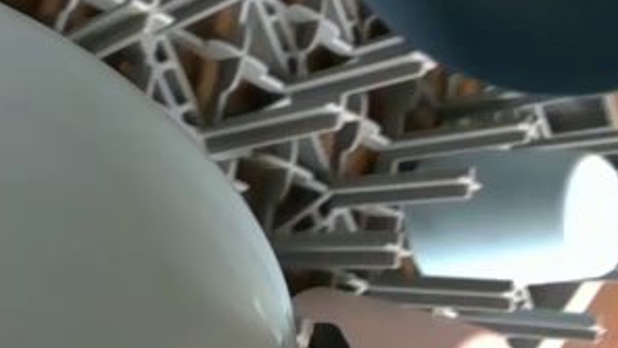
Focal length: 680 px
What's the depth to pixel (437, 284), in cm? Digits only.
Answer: 31
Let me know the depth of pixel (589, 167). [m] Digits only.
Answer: 0.31
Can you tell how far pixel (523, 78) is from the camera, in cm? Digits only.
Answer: 23
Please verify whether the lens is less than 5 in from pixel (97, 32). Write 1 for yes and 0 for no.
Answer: 0
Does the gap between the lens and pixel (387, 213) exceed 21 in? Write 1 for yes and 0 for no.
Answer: 0
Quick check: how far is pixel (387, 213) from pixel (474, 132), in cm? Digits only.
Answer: 6
